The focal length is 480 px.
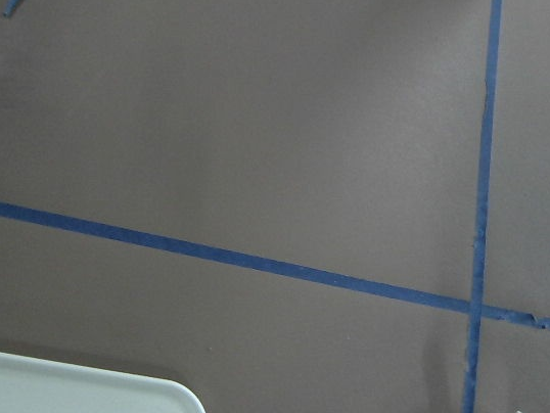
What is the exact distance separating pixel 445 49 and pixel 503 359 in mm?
265

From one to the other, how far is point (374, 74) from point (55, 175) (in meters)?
0.27

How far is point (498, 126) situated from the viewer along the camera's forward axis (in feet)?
1.35

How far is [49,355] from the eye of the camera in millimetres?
326

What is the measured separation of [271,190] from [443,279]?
0.502ft

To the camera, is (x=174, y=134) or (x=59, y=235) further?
(x=174, y=134)

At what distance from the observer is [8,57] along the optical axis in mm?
367

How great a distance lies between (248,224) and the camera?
364mm

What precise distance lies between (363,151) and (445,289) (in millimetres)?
128

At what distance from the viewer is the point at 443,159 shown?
397 millimetres

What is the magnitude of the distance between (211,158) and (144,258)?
91mm

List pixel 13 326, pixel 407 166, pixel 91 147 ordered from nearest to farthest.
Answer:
pixel 13 326
pixel 91 147
pixel 407 166

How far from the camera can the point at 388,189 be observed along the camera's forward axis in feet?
1.26

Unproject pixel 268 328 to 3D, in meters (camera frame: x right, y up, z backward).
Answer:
(-0.005, -0.090, -0.349)

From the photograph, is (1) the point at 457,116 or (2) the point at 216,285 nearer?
(2) the point at 216,285

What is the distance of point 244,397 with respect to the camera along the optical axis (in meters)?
0.34

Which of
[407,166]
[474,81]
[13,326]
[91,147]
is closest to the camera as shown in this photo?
[13,326]

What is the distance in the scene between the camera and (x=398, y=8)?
423 millimetres

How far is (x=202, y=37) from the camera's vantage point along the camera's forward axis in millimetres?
392

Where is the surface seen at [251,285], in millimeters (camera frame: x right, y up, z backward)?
(-17, -59, -354)

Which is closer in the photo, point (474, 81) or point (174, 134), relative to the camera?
point (174, 134)

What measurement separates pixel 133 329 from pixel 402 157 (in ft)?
0.81

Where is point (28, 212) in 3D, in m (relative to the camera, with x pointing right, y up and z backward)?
(-0.178, -0.004, -0.345)
